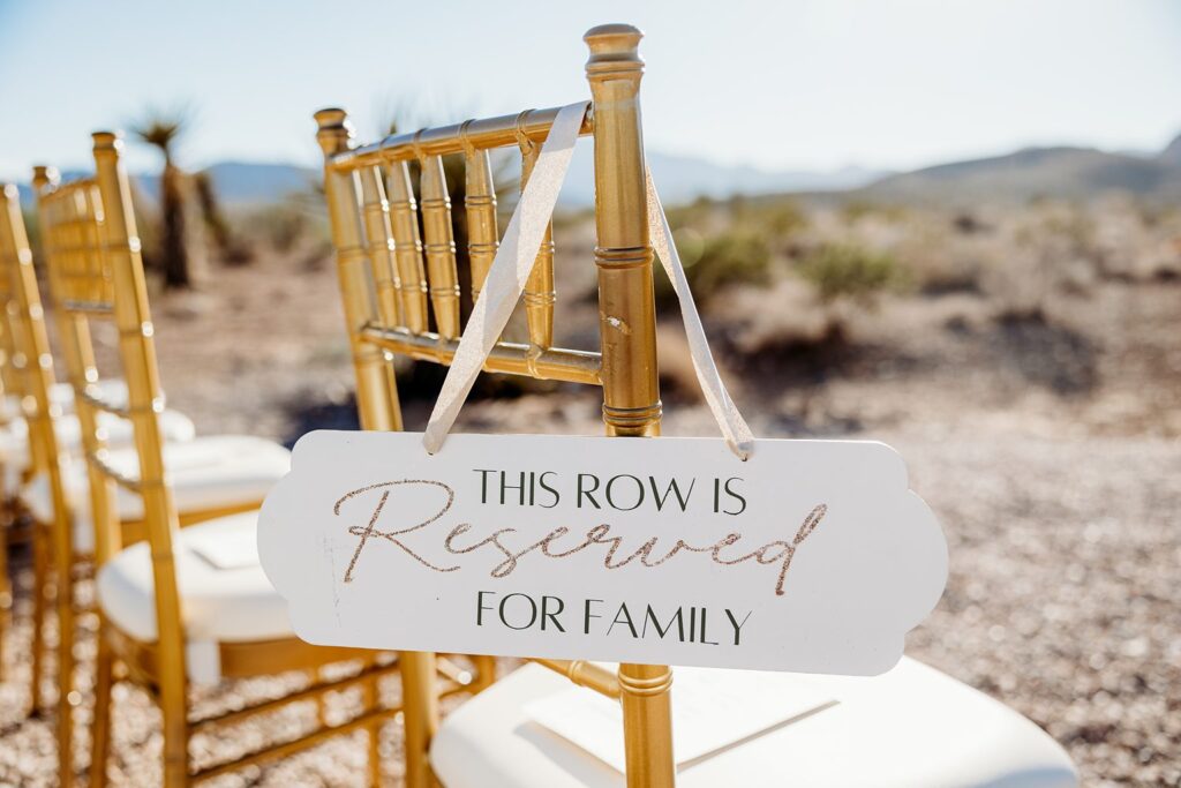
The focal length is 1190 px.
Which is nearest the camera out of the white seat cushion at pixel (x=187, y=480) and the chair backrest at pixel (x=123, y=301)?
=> The chair backrest.
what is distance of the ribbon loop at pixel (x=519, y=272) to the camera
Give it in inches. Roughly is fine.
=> ~24 inches.
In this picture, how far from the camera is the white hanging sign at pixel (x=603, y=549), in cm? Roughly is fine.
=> ~61 centimetres.
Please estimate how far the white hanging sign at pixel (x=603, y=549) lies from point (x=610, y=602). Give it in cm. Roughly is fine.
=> ~3 centimetres.
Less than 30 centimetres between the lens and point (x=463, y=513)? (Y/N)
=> N.
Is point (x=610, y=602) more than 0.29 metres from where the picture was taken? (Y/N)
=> Y.
